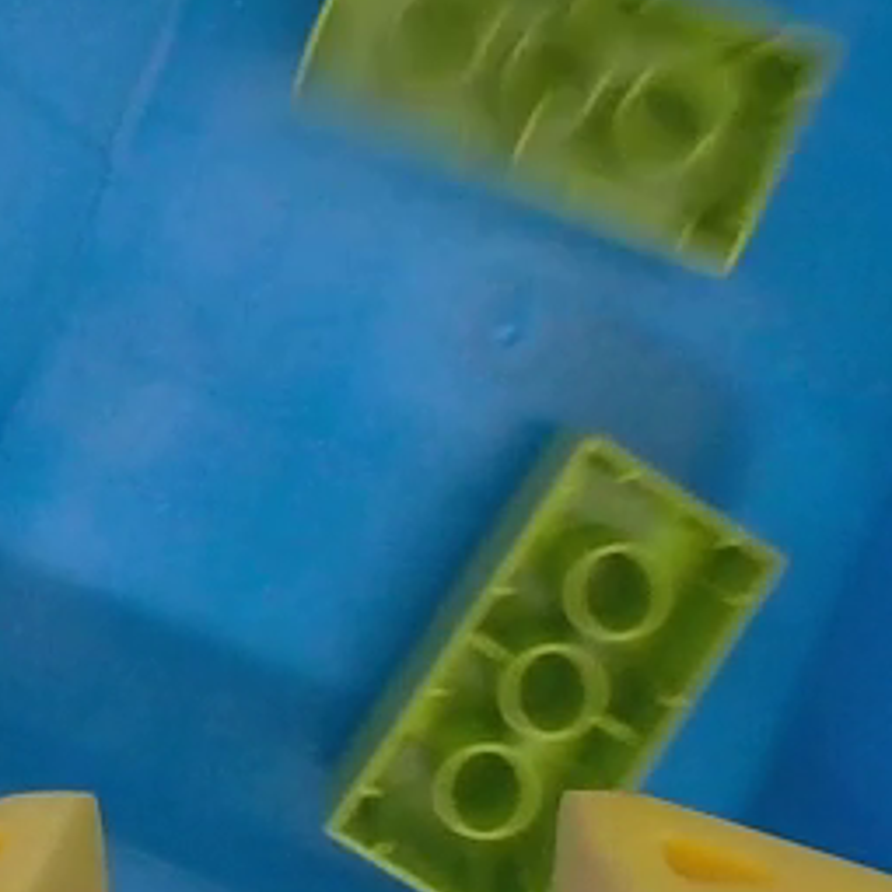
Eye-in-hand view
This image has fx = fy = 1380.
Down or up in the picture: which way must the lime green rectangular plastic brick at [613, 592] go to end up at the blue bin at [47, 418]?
Up
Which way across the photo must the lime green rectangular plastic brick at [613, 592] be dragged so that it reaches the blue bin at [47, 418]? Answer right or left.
Left
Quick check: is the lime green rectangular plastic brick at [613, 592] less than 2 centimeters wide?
No
